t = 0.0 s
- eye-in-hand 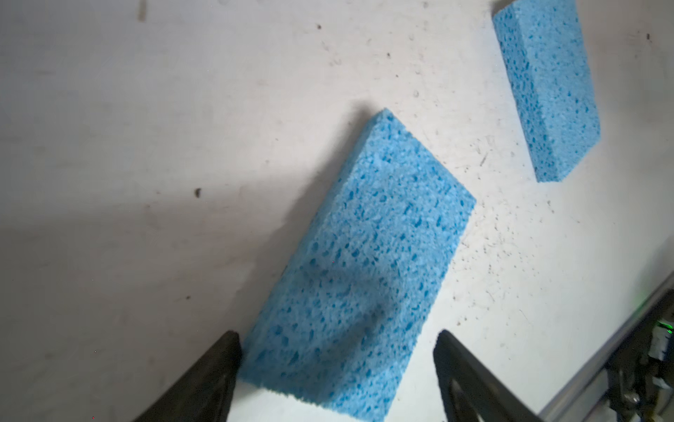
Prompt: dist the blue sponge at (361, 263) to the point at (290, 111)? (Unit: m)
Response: The actual distance between the blue sponge at (361, 263) and the point at (290, 111) is close to 0.070 meters.

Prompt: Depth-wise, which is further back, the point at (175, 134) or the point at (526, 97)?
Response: Checking the point at (175, 134) against the point at (526, 97), the farther from the camera turns out to be the point at (526, 97).

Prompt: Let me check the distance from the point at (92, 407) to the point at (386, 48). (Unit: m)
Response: distance from the point at (92, 407) to the point at (386, 48) is roughly 0.186 meters

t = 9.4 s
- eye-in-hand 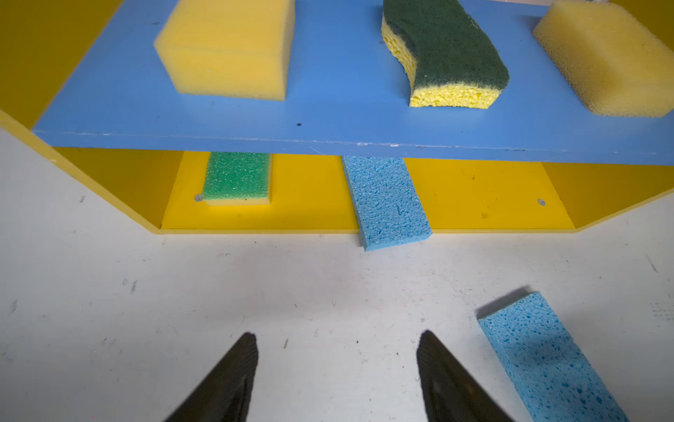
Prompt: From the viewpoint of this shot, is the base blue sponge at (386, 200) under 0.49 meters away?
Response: yes

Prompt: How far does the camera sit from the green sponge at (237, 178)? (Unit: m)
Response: From the lens, the green sponge at (237, 178) is about 0.259 meters away.

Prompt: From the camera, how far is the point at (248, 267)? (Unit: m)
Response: Along the camera's viewing axis, the point at (248, 267) is 0.250 meters out.

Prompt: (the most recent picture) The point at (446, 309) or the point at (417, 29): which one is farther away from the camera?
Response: Of the two, the point at (446, 309) and the point at (417, 29), the farther is the point at (446, 309).

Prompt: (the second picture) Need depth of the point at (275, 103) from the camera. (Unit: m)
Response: The camera sees the point at (275, 103) at a depth of 0.159 meters.

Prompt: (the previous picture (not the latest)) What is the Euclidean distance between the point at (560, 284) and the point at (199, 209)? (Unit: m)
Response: As the crow flies, the point at (560, 284) to the point at (199, 209) is 0.280 meters.

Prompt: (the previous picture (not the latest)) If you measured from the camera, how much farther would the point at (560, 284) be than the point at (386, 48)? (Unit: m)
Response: The point at (560, 284) is more remote from the camera than the point at (386, 48) by 0.081 meters.

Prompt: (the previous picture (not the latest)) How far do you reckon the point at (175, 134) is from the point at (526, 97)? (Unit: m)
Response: The distance from the point at (175, 134) to the point at (526, 97) is 0.211 meters.

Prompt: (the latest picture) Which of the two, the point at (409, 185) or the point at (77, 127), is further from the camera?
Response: Between the point at (409, 185) and the point at (77, 127), the object deeper in the scene is the point at (409, 185).

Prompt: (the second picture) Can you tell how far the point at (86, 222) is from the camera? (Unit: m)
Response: The estimated depth of the point at (86, 222) from the camera is 0.256 meters.

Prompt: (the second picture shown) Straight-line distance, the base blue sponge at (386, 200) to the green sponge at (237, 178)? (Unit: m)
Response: A straight line from the base blue sponge at (386, 200) to the green sponge at (237, 178) would be 0.168 meters long.

